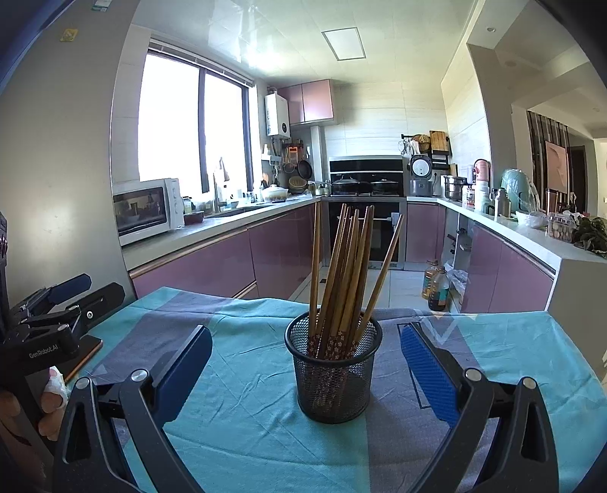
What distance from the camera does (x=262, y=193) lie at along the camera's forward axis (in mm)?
2062

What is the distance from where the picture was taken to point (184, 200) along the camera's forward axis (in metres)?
1.346

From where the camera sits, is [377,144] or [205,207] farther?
[377,144]

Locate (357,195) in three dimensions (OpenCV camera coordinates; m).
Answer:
(0.521, -0.669, 2.240)

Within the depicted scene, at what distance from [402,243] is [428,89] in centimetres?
190.9

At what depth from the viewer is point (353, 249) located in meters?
0.230

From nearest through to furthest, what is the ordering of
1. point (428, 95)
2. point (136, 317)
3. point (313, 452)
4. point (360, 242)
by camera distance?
point (313, 452)
point (360, 242)
point (136, 317)
point (428, 95)

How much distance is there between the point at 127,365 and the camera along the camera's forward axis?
0.803 feet

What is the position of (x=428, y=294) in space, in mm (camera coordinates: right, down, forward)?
(973, 258, 1654)

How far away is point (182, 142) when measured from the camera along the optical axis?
137.4 centimetres

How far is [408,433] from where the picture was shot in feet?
0.517

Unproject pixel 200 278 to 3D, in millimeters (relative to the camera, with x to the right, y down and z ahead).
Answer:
(-409, 64, 848)

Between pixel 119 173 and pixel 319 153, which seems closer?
pixel 119 173

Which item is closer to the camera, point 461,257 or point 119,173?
point 119,173

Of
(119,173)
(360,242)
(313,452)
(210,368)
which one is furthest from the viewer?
(119,173)

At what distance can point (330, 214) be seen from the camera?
7.671 ft

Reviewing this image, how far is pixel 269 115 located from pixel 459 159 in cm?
202.8

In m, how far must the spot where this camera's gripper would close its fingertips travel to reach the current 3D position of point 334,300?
0.099

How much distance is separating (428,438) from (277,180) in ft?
8.346

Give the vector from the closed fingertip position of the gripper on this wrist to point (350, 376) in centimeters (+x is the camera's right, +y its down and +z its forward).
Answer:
(3.5, 5.3, 3.6)

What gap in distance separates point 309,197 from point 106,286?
198.4 cm

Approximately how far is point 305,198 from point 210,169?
0.937 metres

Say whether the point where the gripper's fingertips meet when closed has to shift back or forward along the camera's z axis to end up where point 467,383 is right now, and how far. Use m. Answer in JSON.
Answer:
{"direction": "back", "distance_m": 0.073}

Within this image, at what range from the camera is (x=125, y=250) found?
0.632 m

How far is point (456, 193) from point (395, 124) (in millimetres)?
1187

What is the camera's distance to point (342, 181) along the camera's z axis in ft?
7.772

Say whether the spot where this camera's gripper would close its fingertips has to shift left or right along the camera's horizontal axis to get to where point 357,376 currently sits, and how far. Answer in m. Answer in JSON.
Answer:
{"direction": "right", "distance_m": 0.041}
